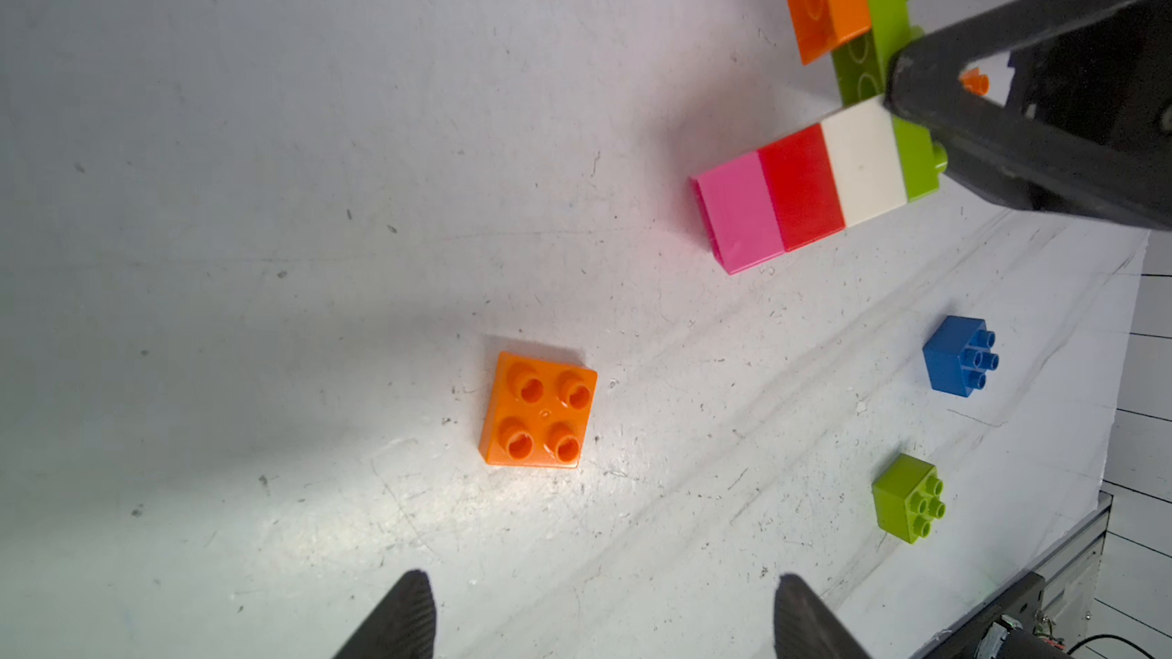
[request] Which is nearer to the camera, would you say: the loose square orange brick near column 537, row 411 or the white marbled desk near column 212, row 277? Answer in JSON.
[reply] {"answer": "white marbled desk"}
